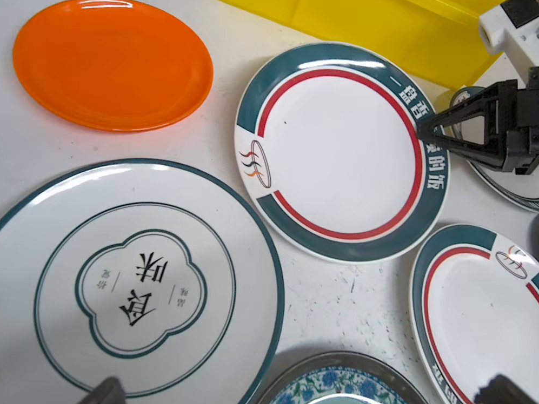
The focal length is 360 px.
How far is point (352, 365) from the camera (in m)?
0.248
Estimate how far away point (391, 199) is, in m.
0.347
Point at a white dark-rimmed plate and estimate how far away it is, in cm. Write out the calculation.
Location: (346, 183)
Edges: (308, 45), (373, 261)
Size in pixels = √((373 − 308)² + (261 − 45)²) = 226 px
Actual size ≈ 21.4 cm
Depth = focal length × actual size ÷ size in pixels = 360 × 21.4 ÷ 226 = 34.1 cm
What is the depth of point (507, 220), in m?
0.402
